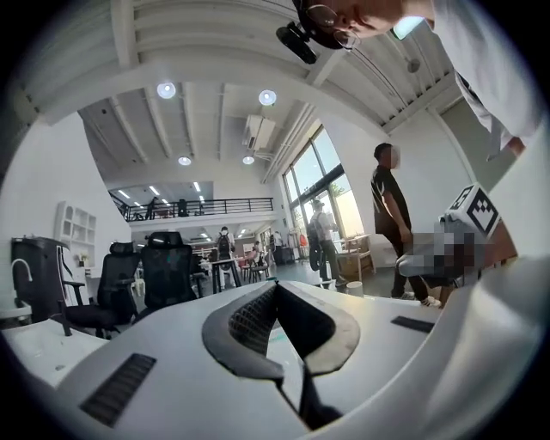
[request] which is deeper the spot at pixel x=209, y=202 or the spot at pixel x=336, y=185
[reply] The spot at pixel x=209, y=202.
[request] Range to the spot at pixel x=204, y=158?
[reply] 642 cm.
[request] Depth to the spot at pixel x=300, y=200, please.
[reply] 562 cm.
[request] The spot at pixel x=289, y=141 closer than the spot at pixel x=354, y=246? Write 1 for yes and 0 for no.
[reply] 0
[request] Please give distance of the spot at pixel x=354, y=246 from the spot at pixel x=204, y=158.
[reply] 796 cm.
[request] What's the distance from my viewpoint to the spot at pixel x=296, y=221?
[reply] 611 cm.
